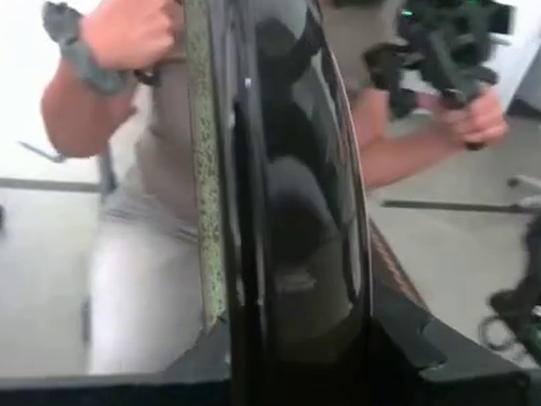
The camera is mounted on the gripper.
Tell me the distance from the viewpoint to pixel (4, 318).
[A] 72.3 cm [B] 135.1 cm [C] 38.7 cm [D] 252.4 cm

[B]

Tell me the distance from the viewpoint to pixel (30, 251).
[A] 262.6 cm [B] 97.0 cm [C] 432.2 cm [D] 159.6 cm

[D]

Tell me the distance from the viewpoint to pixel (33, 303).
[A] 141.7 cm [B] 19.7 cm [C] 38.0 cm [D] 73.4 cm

[A]

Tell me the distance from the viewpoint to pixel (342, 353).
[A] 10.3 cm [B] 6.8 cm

[B]

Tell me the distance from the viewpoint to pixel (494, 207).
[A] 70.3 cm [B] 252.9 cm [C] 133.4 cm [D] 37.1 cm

[B]

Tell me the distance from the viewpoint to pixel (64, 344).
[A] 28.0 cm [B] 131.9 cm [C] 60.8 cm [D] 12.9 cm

[B]

